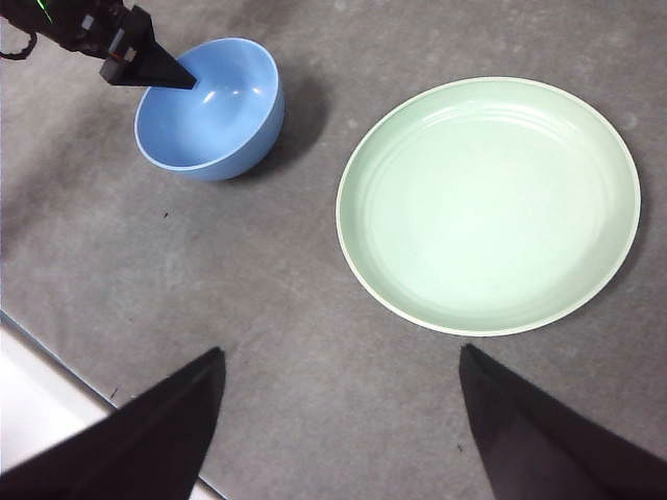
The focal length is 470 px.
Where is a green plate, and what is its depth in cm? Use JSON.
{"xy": [487, 205], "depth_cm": 34.2}
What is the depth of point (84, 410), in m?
0.369
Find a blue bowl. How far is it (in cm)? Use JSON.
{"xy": [206, 132], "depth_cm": 44.1}
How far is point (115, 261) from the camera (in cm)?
42.0
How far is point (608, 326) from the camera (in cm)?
29.3
